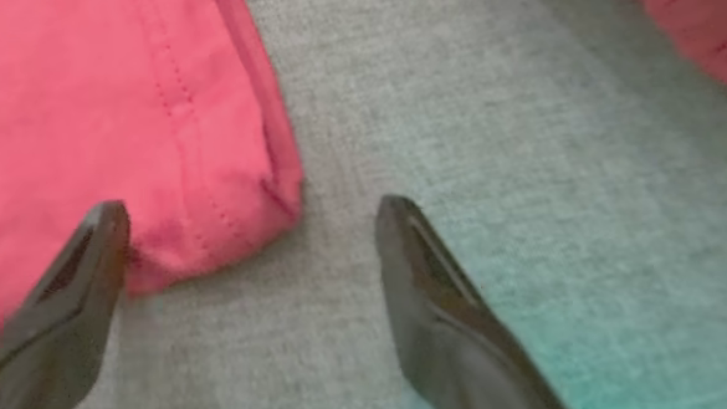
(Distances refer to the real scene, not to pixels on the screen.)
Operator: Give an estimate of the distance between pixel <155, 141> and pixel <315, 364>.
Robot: It comes to 2.0 inches.
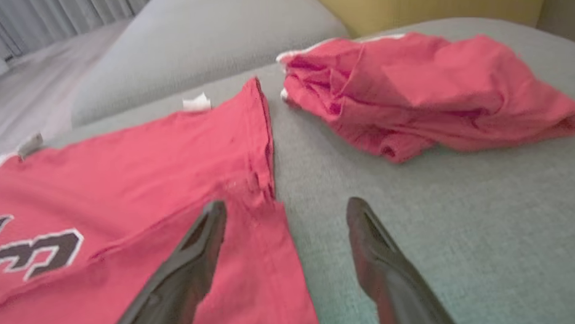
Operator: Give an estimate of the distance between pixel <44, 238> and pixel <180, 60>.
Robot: It comes to 16.8 inches.
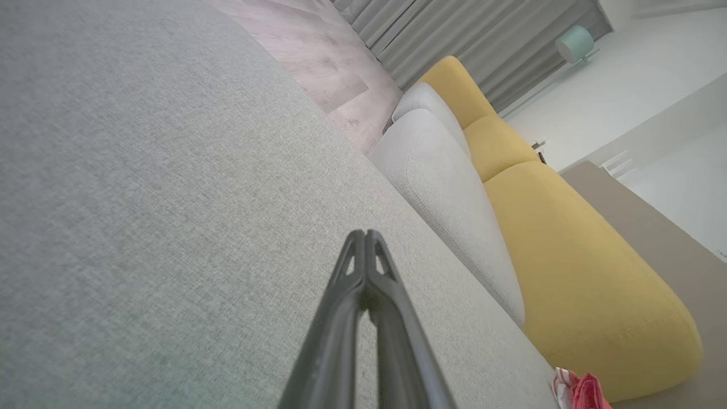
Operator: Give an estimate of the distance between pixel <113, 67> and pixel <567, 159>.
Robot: It comes to 86.7 inches.
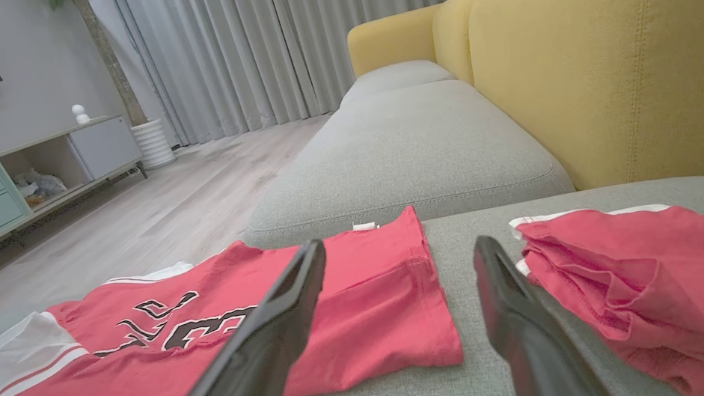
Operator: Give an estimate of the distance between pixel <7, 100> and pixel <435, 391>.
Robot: It comes to 127.5 inches.
